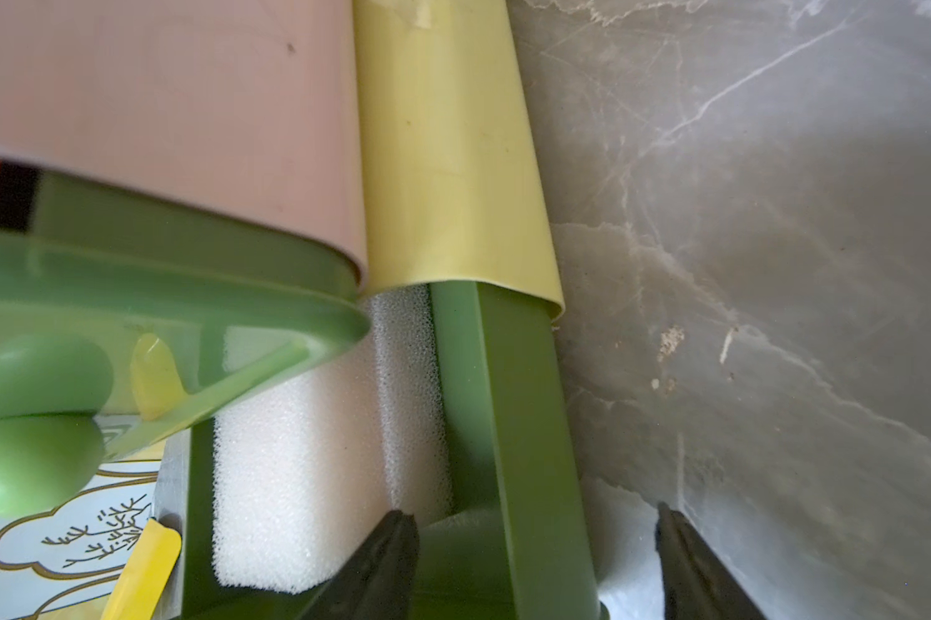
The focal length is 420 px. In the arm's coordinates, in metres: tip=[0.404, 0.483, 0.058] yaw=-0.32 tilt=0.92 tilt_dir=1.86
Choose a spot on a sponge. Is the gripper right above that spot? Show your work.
Sponge: pixel (296, 486)
Going straight down, the gripper lands at: (532, 532)
Gap right in the picture ≈ -0.072 m
Gap up in the picture ≈ 0.005 m
Picture right, in the arm's axes = (cos(yaw), sin(yaw)) = (cos(-0.32), sin(-0.32)) = (0.949, -0.315)
Picture up, in the arm's axes = (-sin(yaw), cos(yaw)) = (0.315, 0.949)
Move = gap right × picture right + gap up × picture up = -0.072 × (0.949, -0.315) + 0.005 × (0.315, 0.949) = (-0.067, 0.027) m
Target = tip + move = (0.404, 0.483) + (-0.067, 0.027) = (0.337, 0.510) m
Distance to move = √((-0.067)² + 0.027²) = 0.072 m
Lined up (within 0.02 m)? 0.072 ≥ 0.02, so no
